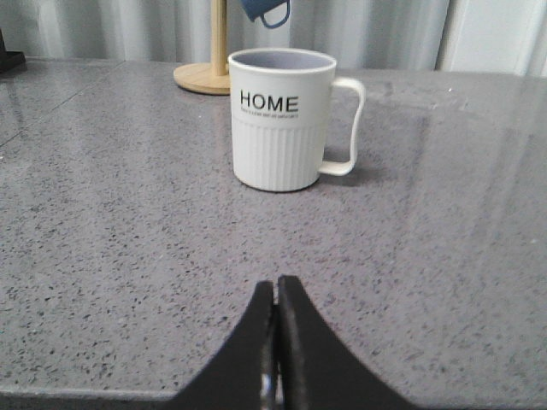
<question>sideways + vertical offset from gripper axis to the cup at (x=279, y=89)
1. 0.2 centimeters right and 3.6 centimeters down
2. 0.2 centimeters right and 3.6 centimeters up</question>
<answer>2</answer>
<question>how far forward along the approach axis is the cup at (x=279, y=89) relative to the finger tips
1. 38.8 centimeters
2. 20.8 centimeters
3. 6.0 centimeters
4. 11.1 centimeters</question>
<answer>2</answer>
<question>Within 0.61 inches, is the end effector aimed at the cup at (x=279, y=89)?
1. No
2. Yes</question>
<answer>1</answer>
